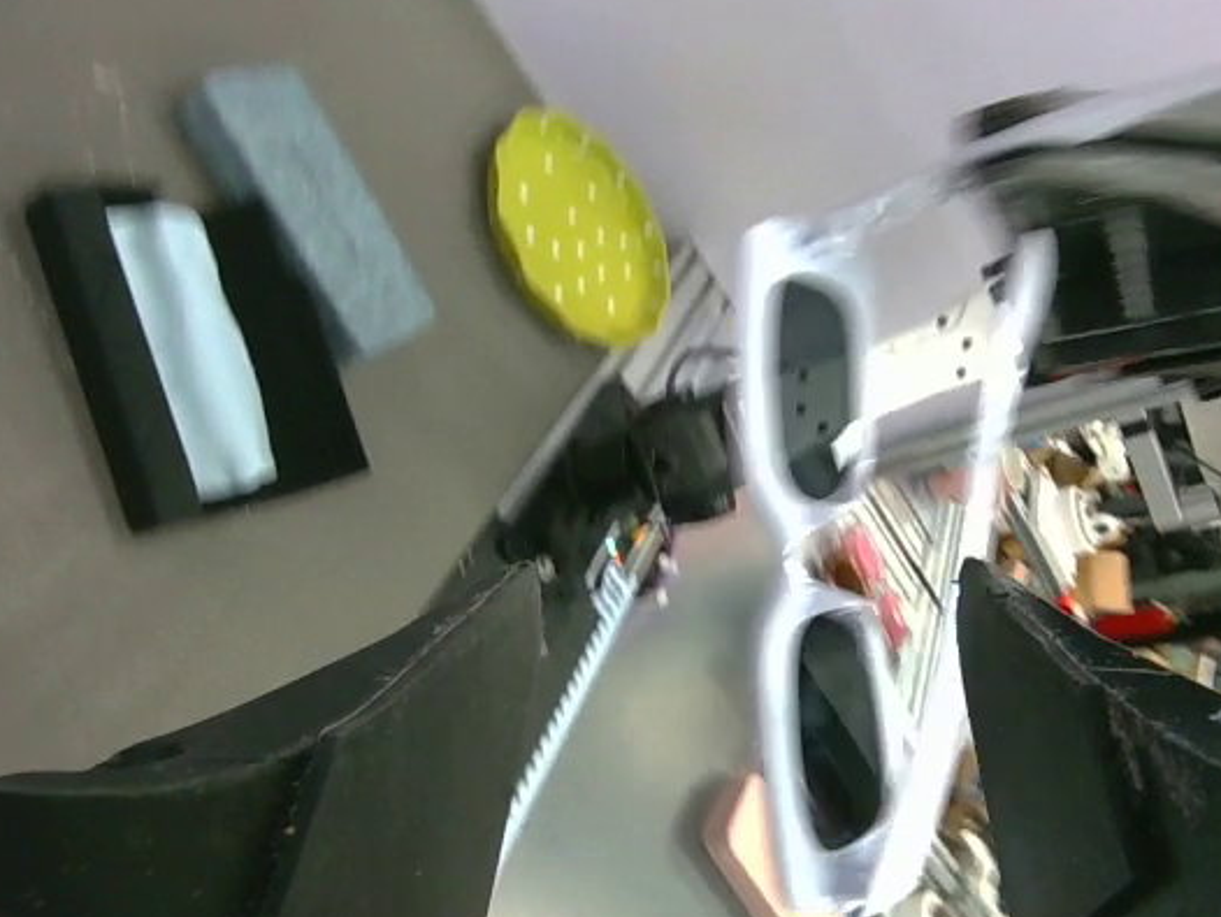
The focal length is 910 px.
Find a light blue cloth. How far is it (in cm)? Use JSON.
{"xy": [165, 256], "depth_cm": 44.6}
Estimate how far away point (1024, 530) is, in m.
1.45
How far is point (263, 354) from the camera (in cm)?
47.3
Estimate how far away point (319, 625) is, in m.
0.48
